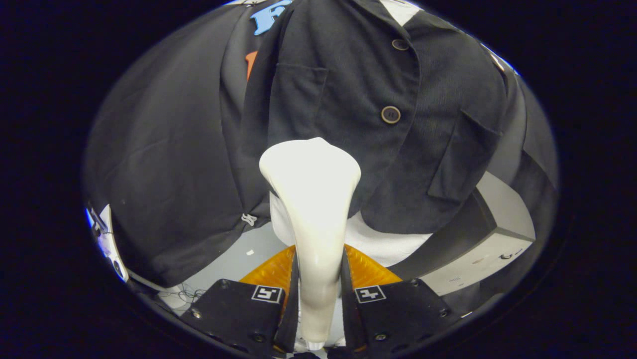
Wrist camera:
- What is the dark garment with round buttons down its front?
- It is a dark jacket.
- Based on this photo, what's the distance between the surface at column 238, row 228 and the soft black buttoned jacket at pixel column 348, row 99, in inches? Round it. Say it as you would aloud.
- fifty-four inches
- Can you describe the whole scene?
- The view is a fisheye image with black borders, and a gripper with black and orange parts and square printed markers sits at the bottom. A smooth white object with a broad, rounded top stands between its jaws. Behind it are a dark jacket with buttons, more dark fabric on the left, and a pale boxy object on the right.
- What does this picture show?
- A wide-angle gripper camera view shows a smooth white object held between the gripper's jaws, in front of a dark buttoned jacket.
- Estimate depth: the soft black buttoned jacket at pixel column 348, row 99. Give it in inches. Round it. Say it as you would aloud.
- six inches
